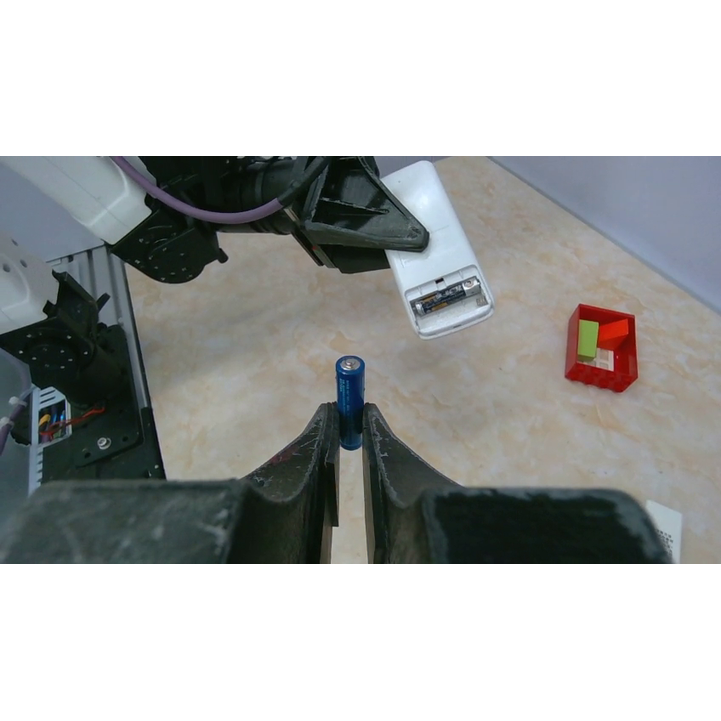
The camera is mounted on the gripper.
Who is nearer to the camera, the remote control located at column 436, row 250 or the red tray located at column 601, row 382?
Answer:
The remote control
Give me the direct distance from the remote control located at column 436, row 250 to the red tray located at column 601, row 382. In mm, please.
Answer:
303 millimetres
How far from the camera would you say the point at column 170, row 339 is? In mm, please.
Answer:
501 millimetres
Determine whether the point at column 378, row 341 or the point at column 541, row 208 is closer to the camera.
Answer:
The point at column 378, row 341
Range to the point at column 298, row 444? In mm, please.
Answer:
101 millimetres
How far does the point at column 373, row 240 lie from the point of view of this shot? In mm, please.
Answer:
247 millimetres
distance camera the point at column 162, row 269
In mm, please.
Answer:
316 millimetres
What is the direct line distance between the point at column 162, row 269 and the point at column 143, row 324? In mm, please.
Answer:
247 millimetres
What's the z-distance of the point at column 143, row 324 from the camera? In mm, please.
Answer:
520 millimetres
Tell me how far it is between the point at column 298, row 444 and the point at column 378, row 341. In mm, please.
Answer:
385 millimetres
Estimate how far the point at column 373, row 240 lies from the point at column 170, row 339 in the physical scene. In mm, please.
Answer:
374 millimetres
